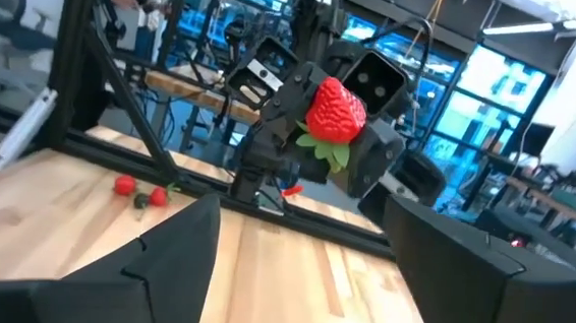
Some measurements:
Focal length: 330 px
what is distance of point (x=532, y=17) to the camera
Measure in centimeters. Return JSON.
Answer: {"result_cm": 398.1}
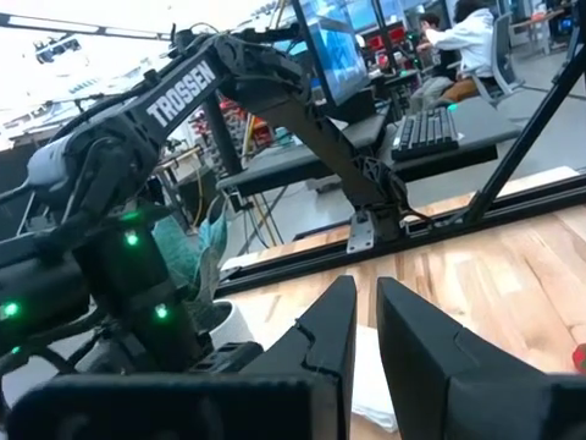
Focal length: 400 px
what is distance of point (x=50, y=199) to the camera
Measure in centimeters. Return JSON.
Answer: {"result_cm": 28.5}
